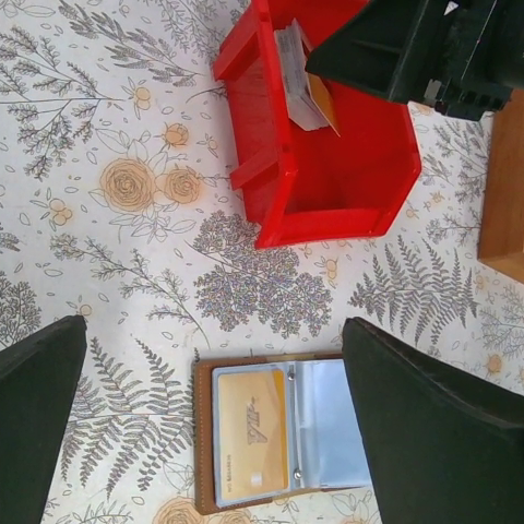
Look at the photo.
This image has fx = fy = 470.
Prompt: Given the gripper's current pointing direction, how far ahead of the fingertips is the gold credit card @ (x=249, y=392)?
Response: That'd be 6.6 cm.

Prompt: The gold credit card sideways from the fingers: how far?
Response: Approximately 2.2 cm to the right.

